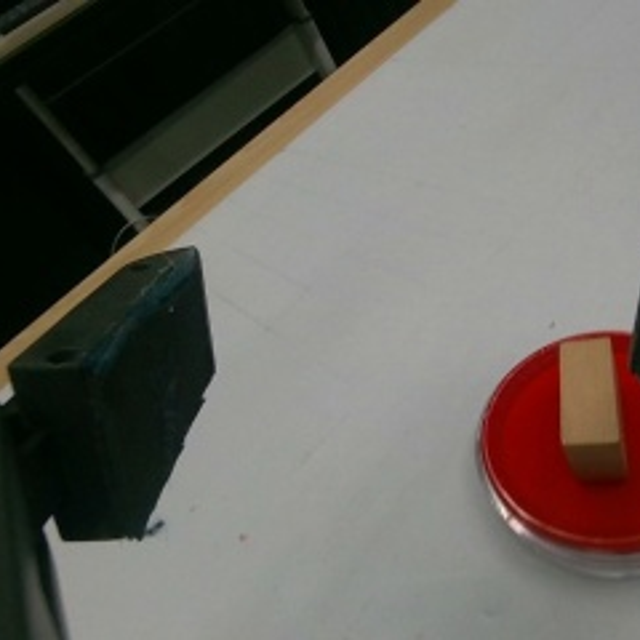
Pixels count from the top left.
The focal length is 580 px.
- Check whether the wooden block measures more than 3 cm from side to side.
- No.
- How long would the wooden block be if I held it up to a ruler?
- 4.0 cm.
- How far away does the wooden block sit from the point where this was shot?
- 16.3 cm.
